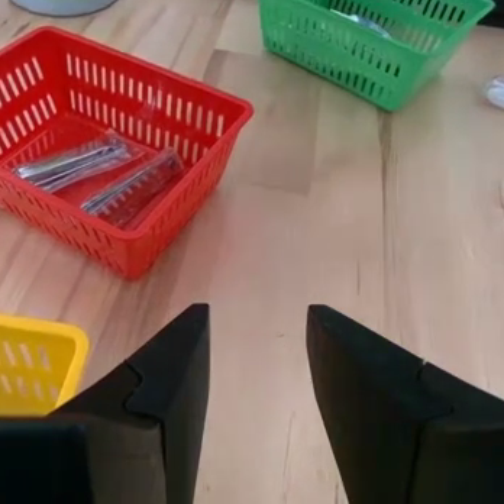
Query: Would the hand remain short of the yellow bin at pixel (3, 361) following a 8 cm forward move along its axis?
Result: No
Query: How far do I shift left or right to line up with the yellow bin?
Result: The sideways correction needed to align the end effector with the yellow bin is 9.5 cm left.
Query: Determine the vertical component, in the gripper camera image, of the yellow bin's offset from the gripper's pointing line.
Result: In the gripper frame, the vertical correction needed to align with the yellow bin is 4.9 cm down.
